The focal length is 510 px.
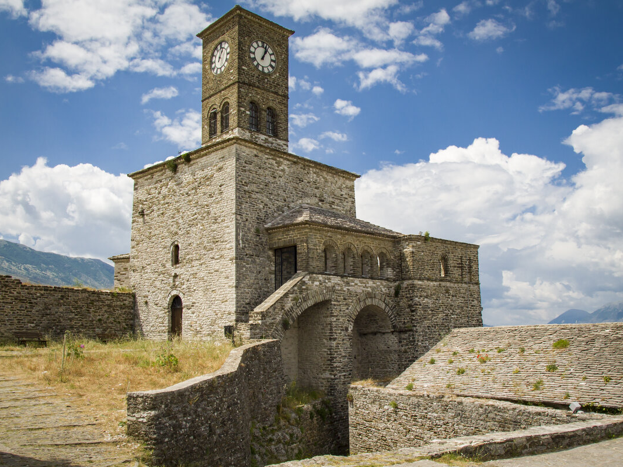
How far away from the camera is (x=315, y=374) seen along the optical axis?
64.3 ft

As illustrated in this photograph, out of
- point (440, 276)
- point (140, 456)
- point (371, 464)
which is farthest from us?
point (440, 276)

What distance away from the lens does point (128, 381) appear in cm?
1272

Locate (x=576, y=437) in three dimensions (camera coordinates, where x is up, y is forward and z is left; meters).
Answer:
(-3.21, 7.99, -4.16)

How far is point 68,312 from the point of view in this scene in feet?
69.3

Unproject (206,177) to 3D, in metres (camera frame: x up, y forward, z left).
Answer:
(2.38, 21.86, 4.41)

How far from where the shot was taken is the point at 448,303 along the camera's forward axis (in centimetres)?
2376

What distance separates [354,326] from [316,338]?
12.6 feet

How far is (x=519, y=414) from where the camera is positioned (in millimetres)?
12140

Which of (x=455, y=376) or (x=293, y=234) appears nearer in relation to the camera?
(x=455, y=376)

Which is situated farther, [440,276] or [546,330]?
[440,276]

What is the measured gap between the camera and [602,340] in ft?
46.2

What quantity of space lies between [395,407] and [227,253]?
8.82m

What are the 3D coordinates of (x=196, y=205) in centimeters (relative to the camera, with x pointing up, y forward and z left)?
(118, 2208, 490)

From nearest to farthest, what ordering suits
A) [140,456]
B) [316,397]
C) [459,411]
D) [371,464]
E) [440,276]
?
[371,464] < [140,456] < [459,411] < [316,397] < [440,276]

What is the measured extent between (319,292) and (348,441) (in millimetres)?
5464

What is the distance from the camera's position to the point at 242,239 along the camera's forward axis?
20385 mm

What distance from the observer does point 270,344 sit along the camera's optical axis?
15973 mm

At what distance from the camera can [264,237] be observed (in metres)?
21.2

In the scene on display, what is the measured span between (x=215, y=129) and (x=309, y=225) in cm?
776

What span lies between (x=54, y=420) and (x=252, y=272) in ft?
36.4

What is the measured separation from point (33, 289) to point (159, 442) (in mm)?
13977

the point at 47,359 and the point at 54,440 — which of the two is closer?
the point at 54,440
